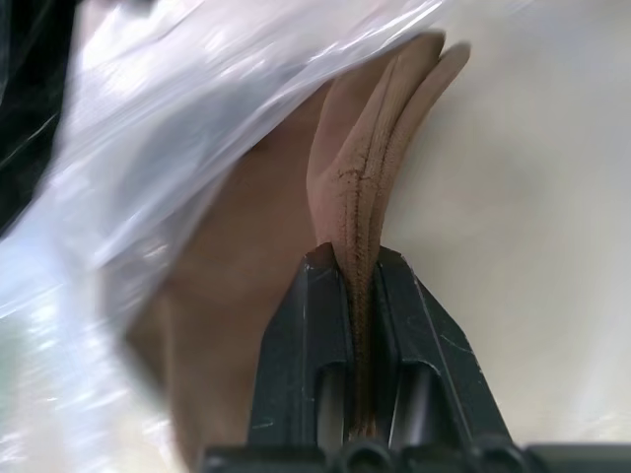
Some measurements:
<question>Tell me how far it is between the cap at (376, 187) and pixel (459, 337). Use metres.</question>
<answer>0.033</answer>
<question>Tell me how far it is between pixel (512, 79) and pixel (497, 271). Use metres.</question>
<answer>0.065</answer>
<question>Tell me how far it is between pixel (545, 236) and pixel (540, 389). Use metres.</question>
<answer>0.044</answer>
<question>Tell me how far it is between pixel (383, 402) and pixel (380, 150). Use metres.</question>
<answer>0.050</answer>
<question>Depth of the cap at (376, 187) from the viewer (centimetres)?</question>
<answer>8.0</answer>
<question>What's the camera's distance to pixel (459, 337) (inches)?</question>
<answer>2.5</answer>
